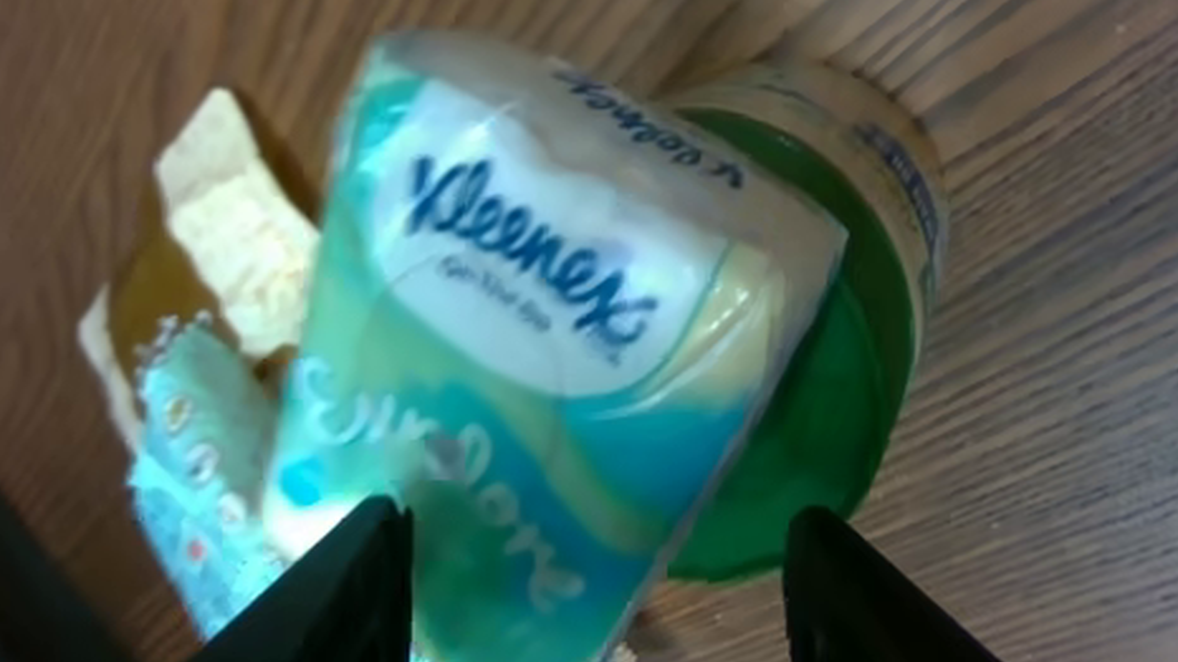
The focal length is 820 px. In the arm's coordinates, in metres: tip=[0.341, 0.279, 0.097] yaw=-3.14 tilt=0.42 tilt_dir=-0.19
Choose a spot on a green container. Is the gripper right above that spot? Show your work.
Green container: pixel (832, 400)
Going straight down, the gripper lands at: (617, 544)
Offset right in the image: about 0.020 m
Offset up in the image: about 0.013 m
Image right, in the arm's axes = (cos(yaw), sin(yaw)) = (cos(-3.14), sin(-3.14)) = (-1.000, -0.002)
Image up, in the arm's axes = (-sin(yaw), cos(yaw)) = (0.002, -1.000)
Move = offset right * image right + offset up * image up = 0.020 * (-1.000, -0.002) + 0.013 * (0.002, -1.000) = (-0.020, -0.013) m
Goal = tip + move = (0.341, 0.279) + (-0.020, -0.013) = (0.321, 0.266) m
Distance to move = sqrt((-0.020)^2 + (-0.013)^2) = 0.024 m
Lined up (within 0.02 m)? 0.024 >= 0.02, so no
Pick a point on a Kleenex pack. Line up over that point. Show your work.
Kleenex pack: pixel (539, 339)
Going straight down, the gripper lands at: (617, 544)
Offset right in the image: about -0.005 m
Offset up in the image: about 0.029 m
Image right, in the arm's axes = (cos(yaw), sin(yaw)) = (cos(-3.14), sin(-3.14)) = (-1.000, -0.002)
Image up, in the arm's axes = (-sin(yaw), cos(yaw)) = (0.002, -1.000)
Move = offset right * image right + offset up * image up = -0.005 * (-1.000, -0.002) + 0.029 * (0.002, -1.000) = (0.005, -0.029) m
Goal = tip + move = (0.341, 0.279) + (0.005, -0.029) = (0.346, 0.250) m
Distance to move = sqrt(0.005^2 + (-0.029)^2) = 0.029 m
Lined up before moving (within 0.02 m)? 0.029 >= 0.02, so no
